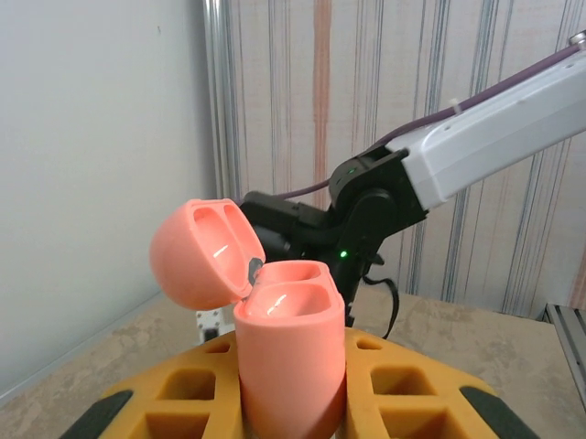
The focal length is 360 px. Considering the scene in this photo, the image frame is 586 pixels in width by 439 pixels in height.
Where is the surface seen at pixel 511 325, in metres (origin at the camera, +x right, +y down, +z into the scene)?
(0.391, 0.191, 0.623)

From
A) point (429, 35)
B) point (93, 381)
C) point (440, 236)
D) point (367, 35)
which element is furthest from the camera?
point (440, 236)

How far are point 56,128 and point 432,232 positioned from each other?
0.723m

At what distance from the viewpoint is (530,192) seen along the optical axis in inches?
25.35

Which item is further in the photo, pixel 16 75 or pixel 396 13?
pixel 396 13

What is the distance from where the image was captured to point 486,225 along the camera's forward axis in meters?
0.691

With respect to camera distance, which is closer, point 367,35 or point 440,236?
point 367,35

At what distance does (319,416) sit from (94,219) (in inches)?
28.23

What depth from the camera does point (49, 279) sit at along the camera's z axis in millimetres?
611

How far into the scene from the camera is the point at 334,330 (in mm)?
62

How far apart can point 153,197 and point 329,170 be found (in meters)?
0.397

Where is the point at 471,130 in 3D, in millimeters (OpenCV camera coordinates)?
(138, -66, 270)

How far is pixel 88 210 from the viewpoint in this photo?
25.87 inches

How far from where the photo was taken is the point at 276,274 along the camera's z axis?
84mm

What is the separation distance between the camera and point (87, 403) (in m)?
0.478

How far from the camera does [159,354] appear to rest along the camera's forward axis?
1.863 ft

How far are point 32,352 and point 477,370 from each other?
723mm

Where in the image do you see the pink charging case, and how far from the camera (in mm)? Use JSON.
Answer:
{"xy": [291, 361], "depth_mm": 59}
